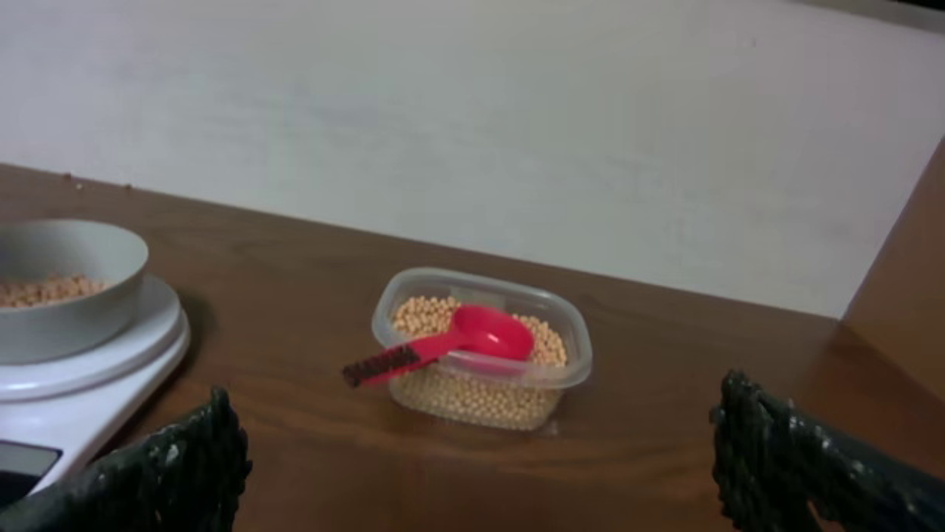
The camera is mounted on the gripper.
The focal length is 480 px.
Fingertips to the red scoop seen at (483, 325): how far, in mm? 272
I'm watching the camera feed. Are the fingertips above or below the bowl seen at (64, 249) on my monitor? below
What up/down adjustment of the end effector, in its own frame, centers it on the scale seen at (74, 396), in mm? down: 117
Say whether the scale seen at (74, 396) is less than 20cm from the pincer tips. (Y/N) N
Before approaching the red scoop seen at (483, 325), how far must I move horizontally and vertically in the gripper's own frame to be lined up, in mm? right: 10, down: 124
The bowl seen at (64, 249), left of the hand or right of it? left
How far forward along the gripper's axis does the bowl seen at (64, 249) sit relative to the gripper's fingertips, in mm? 238
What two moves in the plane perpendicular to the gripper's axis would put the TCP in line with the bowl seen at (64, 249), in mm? left: 290, down: 60
